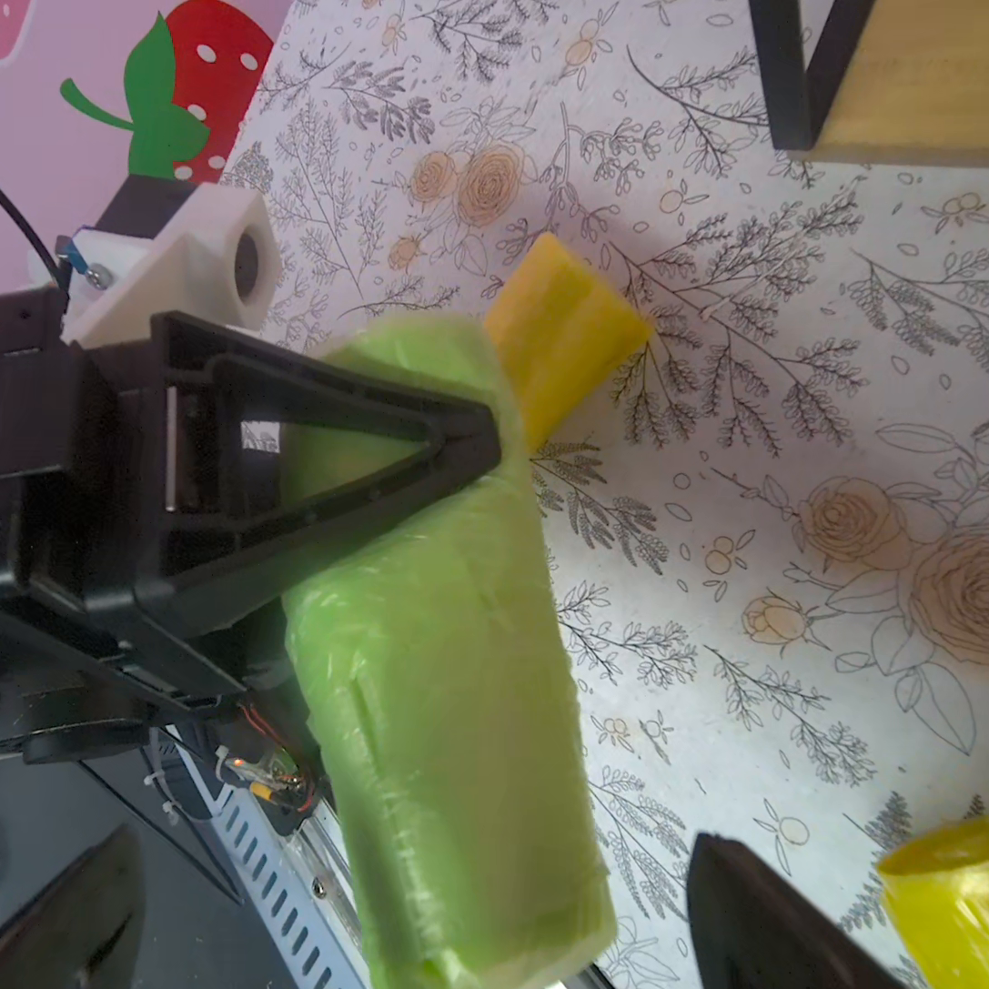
Operator: A rangefinder aimed at the yellow plastic roll at pixel <562, 327> accidentally measured the green roll at pixel <423, 634> instead. Is the resulting reading for the yellow plastic roll at pixel <562, 327> too high or too low?
Robot: too low
Operator: If this photo were flipped upside down, would the yellow plastic roll at pixel <562, 327> appear above the green roll at pixel <423, 634>?
Robot: no
Operator: If depth keying removed only the more distant of the green roll at pixel <423, 634> and the yellow plastic roll at pixel <562, 327>, would the yellow plastic roll at pixel <562, 327> stay in the picture?
Robot: no
